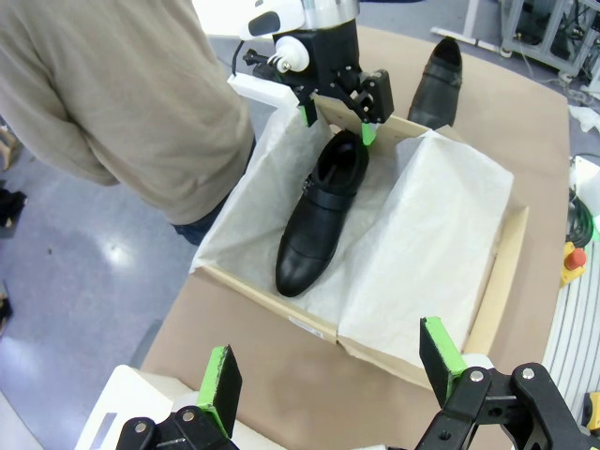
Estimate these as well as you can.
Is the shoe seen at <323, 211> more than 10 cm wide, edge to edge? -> no
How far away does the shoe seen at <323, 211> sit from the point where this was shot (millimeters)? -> 487 mm
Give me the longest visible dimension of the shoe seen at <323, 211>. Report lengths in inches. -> 11 in
